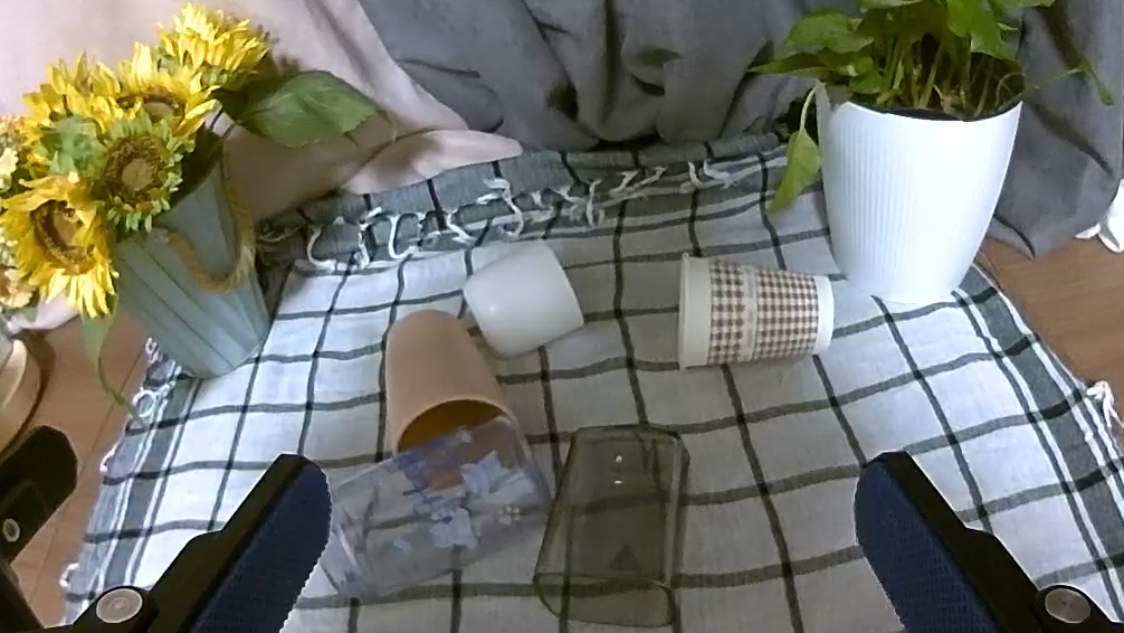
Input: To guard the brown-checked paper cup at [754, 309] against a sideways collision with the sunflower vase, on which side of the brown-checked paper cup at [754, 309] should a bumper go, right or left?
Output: left
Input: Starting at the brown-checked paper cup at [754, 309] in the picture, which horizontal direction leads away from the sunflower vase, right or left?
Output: right
